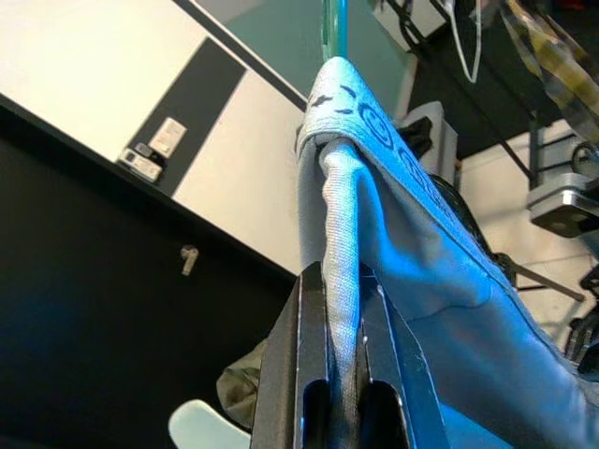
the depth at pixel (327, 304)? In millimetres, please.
81 millimeters.
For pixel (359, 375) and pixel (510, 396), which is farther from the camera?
Pixel (510, 396).
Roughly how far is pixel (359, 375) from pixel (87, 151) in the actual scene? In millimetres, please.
1298 millimeters.
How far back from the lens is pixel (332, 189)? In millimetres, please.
89 millimeters.
